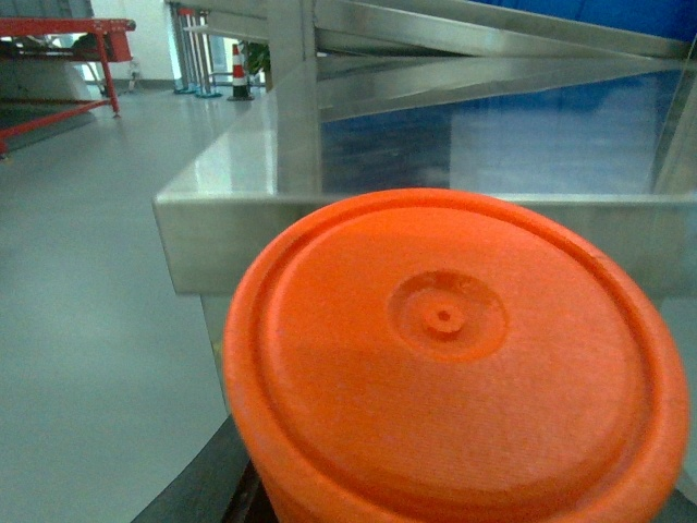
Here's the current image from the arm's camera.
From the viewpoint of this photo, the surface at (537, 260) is 2.6 inches away.
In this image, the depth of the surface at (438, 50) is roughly 26.0 inches.
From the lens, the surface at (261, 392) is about 2.4 inches away.
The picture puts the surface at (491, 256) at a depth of 2.6 inches.
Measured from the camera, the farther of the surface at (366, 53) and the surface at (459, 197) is the surface at (366, 53).
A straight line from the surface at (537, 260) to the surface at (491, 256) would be 0.3 inches long.
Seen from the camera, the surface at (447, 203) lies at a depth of 2.8 inches.
